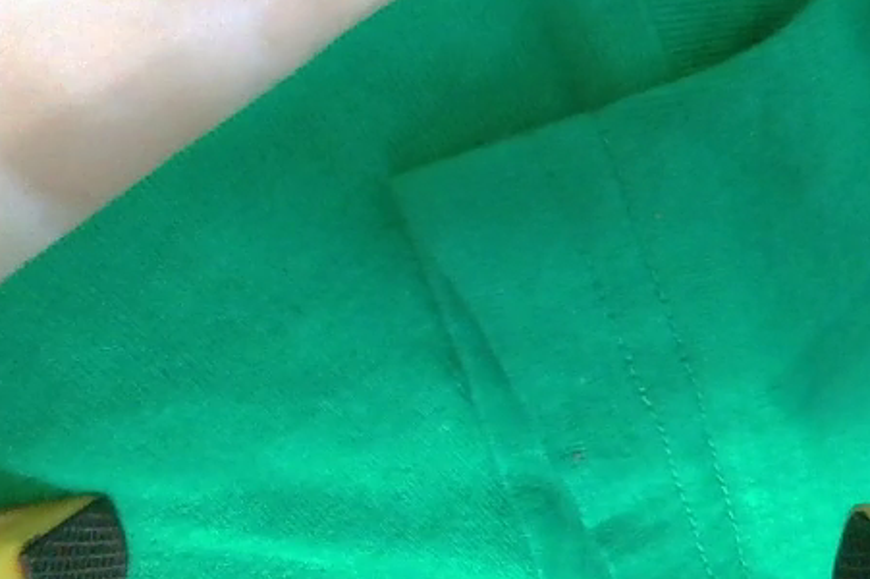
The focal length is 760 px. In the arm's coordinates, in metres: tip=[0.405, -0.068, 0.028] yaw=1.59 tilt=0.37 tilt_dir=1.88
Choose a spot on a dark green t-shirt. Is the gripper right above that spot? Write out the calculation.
Dark green t-shirt: at (487, 379)
Spot straight below the gripper: (457, 505)
Error right in the picture ≈ 0.004 m
Error up in the picture ≈ 0.018 m
Picture right, in the arm's axes = (cos(yaw), sin(yaw)) = (cos(1.59), sin(1.59)) = (-0.019, 1.000)
Picture up, in the arm's axes = (-sin(yaw), cos(yaw)) = (-1.000, -0.019)
Move = error right * picture right + error up * picture up = 0.004 * (-0.019, 1.000) + 0.018 * (-1.000, -0.019) = (-0.018, 0.004) m
Target = tip + move = (0.405, -0.068) + (-0.018, 0.004) = (0.387, -0.064) m
Distance to move = sqrt((-0.018)^2 + 0.004^2) = 0.018 m
Lined up (within 0.02 m)? 0.018 < 0.02, so yes
